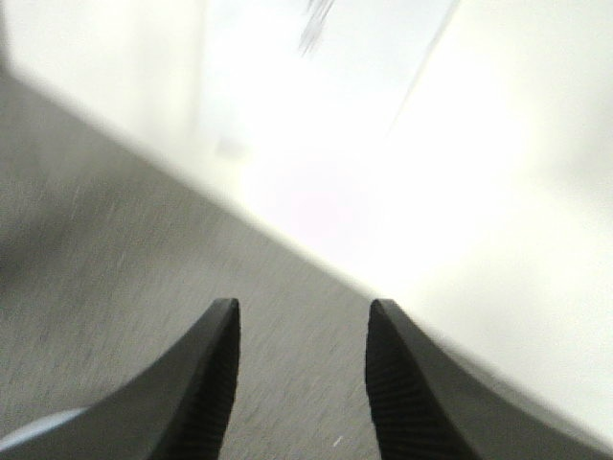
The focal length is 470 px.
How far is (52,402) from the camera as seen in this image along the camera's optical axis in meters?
0.448

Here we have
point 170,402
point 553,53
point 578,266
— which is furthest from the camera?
point 578,266

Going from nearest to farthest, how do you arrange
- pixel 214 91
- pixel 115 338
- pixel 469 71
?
1. pixel 469 71
2. pixel 115 338
3. pixel 214 91

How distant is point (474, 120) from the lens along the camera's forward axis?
427 mm

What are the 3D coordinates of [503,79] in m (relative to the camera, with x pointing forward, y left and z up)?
(0.396, -0.157, 0.115)

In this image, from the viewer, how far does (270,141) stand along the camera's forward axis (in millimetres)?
549

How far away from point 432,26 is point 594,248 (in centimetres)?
24.7

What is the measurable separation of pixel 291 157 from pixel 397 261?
17.5 centimetres

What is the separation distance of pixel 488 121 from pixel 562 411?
358 millimetres

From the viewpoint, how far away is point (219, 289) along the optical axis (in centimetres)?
56.1

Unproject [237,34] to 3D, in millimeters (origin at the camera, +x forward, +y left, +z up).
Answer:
(483, 77, 187)

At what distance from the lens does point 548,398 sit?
558mm

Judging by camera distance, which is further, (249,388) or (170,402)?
(249,388)

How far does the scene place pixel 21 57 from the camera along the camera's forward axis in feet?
2.294

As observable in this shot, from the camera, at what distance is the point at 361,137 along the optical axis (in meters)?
0.491

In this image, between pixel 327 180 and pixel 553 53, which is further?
pixel 327 180

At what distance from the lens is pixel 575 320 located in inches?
19.26

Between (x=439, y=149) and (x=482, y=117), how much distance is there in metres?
0.051

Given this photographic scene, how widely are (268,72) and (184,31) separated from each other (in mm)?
116

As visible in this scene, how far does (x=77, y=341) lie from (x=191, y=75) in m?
0.317

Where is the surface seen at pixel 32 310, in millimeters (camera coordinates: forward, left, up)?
(501, 295, -95)

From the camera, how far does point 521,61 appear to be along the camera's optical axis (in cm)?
38.3

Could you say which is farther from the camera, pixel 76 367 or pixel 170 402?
pixel 76 367
